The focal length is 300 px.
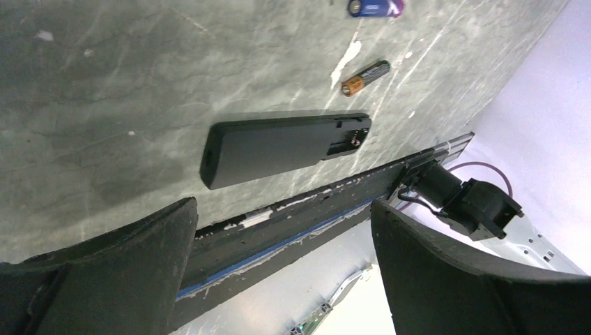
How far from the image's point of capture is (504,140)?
0.682 metres

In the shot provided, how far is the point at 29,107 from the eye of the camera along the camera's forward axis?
9.5 cm

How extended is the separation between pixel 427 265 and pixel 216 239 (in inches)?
6.56

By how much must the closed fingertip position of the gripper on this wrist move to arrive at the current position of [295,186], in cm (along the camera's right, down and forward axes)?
(0.6, -0.3, 10.7)

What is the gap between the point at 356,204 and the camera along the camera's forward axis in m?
0.413

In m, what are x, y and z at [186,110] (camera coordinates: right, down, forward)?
(-0.049, -0.026, 0.135)

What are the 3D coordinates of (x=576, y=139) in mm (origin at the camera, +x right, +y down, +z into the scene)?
(563, -60, 594)

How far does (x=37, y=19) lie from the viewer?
8.3 centimetres

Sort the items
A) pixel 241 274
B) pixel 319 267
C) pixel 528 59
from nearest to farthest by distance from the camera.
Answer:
1. pixel 241 274
2. pixel 319 267
3. pixel 528 59

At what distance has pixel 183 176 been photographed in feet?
0.525

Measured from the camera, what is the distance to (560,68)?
59.1 cm

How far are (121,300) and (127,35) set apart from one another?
0.084 m

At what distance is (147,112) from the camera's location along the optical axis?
123 mm

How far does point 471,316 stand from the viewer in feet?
0.212

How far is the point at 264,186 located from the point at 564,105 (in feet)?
2.272

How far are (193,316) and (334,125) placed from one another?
20.9 cm

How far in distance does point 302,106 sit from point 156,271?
5.00 inches

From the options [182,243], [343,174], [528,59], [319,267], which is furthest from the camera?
[528,59]

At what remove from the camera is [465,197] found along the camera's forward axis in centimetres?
46.4

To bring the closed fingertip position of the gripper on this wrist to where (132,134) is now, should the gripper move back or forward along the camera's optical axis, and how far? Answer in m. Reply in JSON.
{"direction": "back", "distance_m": 0.025}

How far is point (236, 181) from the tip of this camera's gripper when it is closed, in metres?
0.037

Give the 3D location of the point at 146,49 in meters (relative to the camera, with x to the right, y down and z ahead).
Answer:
(-0.053, -0.043, 0.108)

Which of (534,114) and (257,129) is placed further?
(534,114)

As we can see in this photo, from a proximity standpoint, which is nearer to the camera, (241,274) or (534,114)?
(241,274)

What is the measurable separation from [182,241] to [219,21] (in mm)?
93

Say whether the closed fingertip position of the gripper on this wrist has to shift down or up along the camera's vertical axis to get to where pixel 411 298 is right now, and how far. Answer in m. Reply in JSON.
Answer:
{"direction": "down", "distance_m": 0.025}

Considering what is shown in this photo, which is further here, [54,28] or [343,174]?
[343,174]
